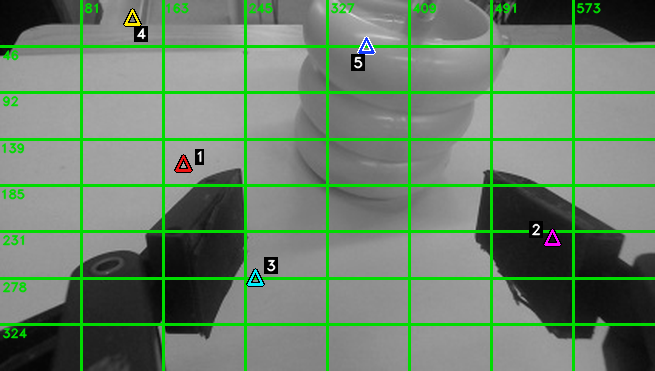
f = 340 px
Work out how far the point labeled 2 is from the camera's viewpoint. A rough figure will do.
74 mm
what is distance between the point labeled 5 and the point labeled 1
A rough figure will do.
130 mm
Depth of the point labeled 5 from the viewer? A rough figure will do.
145 mm
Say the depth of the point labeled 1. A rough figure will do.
205 mm
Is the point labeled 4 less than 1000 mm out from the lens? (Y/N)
N
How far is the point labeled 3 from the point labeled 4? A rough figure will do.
1855 mm
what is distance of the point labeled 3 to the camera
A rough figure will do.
162 mm
